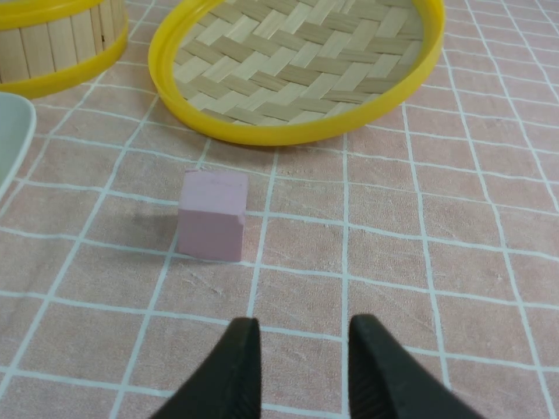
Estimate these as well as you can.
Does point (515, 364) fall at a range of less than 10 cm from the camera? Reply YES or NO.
NO.
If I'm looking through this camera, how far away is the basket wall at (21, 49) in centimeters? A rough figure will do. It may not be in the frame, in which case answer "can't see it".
Estimated at 36 cm.
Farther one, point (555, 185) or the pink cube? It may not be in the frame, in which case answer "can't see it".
It's point (555, 185).
